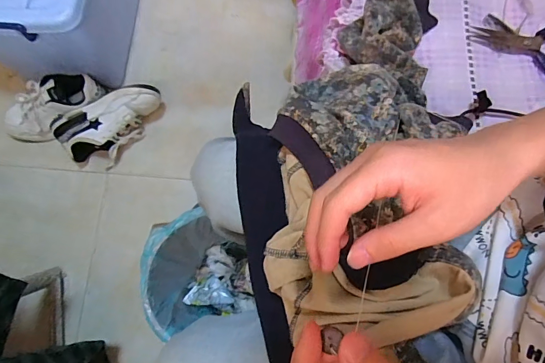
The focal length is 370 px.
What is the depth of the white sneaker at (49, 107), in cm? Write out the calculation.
Edges: (12, 138), (86, 75)
Actual size across the line of sight ≈ 24.3 cm
Size in pixels = √((86 - 12)² + (138 - 75)²) = 97 px
Distance = focal length × actual size / size in pixels = 370 × 24.3 / 97 = 92.7 cm
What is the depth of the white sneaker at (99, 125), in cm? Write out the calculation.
Edges: (58, 142), (160, 93)
Actual size across the line of sight ≈ 28.5 cm
Size in pixels = √((160 - 58)² + (142 - 93)²) = 113 px
Distance = focal length × actual size / size in pixels = 370 × 28.5 / 113 = 93.3 cm
